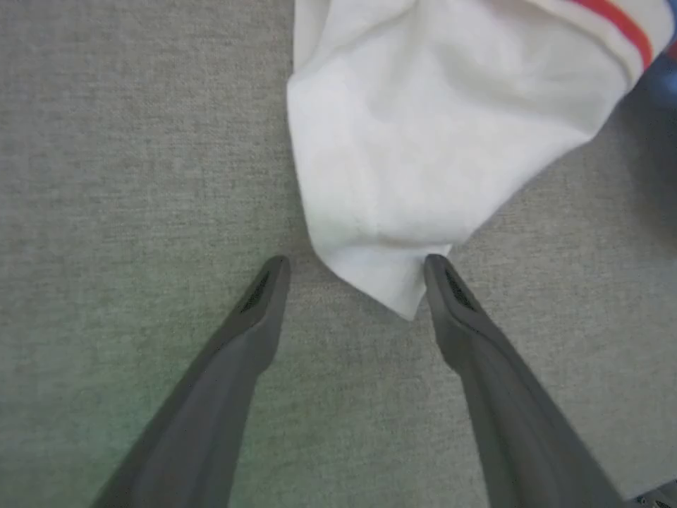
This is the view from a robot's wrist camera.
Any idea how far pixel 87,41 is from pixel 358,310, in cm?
10.8cm
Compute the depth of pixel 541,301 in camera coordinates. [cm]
12.0cm
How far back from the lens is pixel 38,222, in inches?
3.4in
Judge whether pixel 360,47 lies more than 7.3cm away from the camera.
yes
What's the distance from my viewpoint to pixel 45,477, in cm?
8.4cm
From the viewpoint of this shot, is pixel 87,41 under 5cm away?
no
